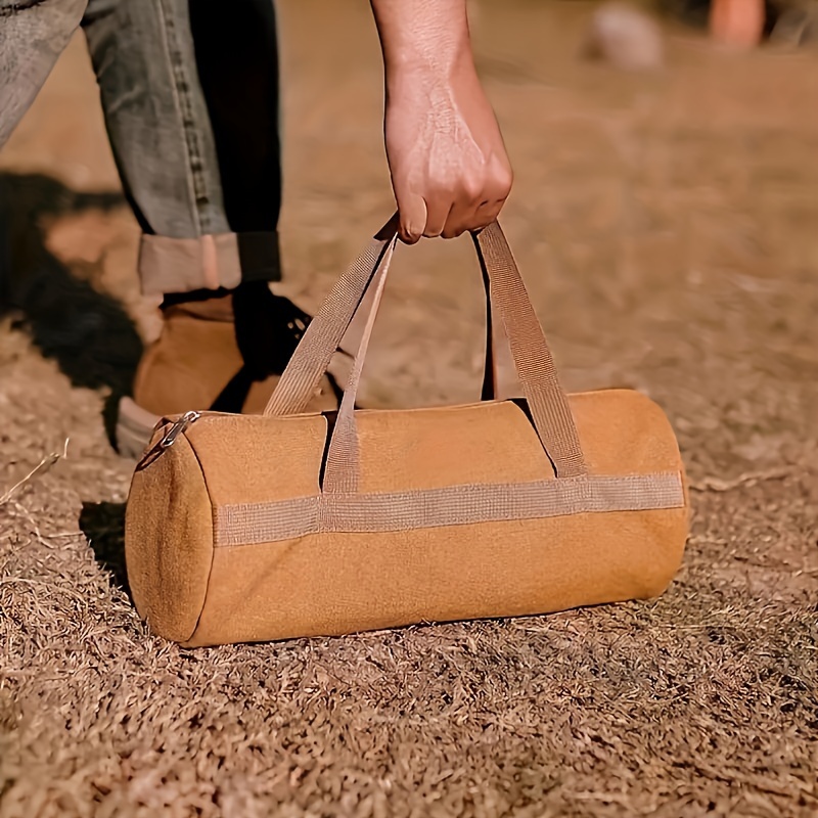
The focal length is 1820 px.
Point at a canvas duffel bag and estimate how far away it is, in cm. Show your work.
Position in the image: (404, 494)
Edges: (126, 531), (678, 461)
Apparent size = √((678 − 126)² + (531 − 461)²) = 556 px
Actual size ≈ 42.6 cm
Distance = focal length × actual size / apparent size = 1820 × 42.6 / 556 = 139.4 cm
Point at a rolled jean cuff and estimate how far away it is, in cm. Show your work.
Position in the image: (207, 262)
Edges: (139, 267), (279, 255)
Apparent size = √((279 − 139)² + (267 − 255)²) = 141 px
Actual size ≈ 13.1 cm
Distance = focal length × actual size / apparent size = 1820 × 13.1 / 141 = 169.1 cm
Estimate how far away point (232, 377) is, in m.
1.695
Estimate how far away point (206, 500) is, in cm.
132.9
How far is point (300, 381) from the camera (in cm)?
142.0
